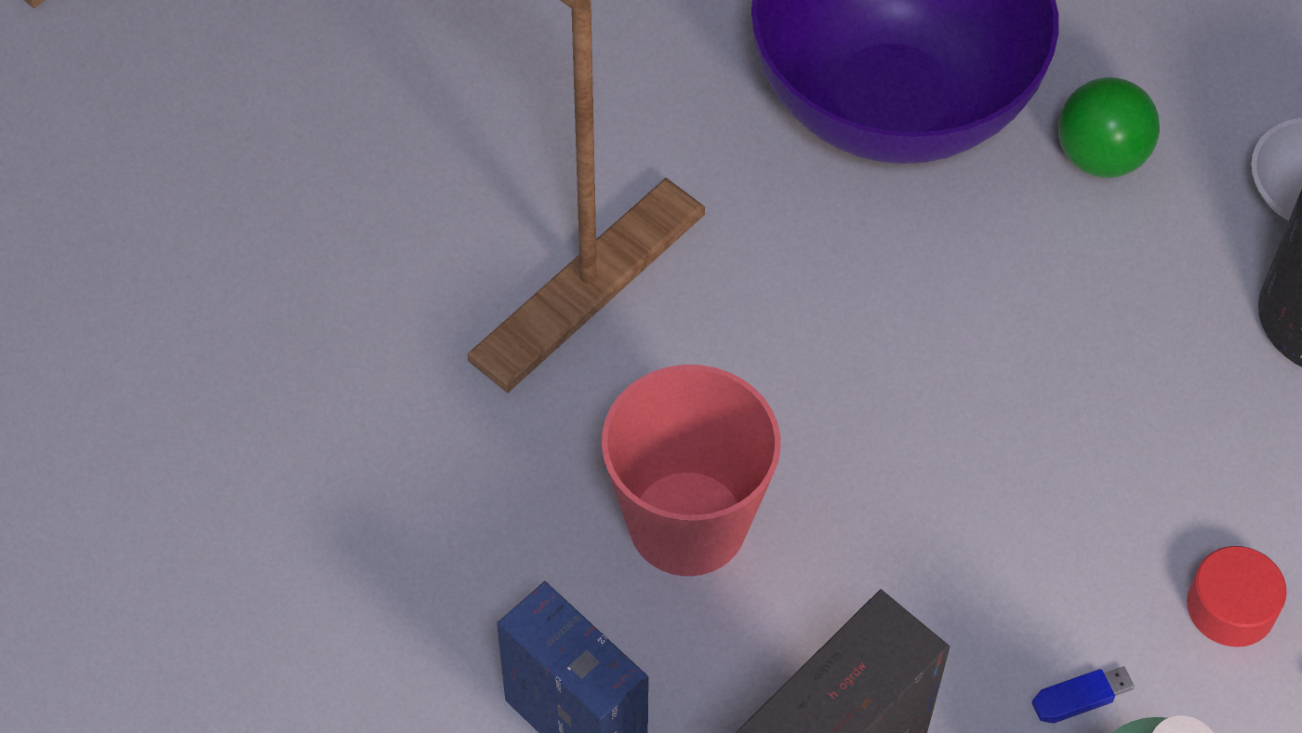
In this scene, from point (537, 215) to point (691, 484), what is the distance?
0.195m

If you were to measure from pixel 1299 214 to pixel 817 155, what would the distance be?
11.05 inches

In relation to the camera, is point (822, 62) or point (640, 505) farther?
point (822, 62)

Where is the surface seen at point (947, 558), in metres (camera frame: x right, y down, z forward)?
(0.154, 0.100, 1.270)

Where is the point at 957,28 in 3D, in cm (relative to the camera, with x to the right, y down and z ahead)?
(18.1, -19.9, 143.7)

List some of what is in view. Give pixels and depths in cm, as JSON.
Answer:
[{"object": "cup", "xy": [690, 464], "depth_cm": 128.6}, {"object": "cylinder", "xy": [1236, 596], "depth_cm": 123.2}]

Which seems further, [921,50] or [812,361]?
[921,50]

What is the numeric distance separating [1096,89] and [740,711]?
41.0 centimetres

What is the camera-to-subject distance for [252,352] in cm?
133.3

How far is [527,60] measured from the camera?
143.9 centimetres

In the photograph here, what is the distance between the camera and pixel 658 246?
1.358 metres

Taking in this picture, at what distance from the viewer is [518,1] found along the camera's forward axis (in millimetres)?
1463

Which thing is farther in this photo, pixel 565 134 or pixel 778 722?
pixel 565 134

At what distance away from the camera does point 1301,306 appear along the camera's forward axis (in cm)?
129.0

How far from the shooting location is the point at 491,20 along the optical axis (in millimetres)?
1455

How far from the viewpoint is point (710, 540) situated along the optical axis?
1215 mm

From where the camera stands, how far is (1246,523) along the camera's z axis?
128.3cm

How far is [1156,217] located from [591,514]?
1.219 feet
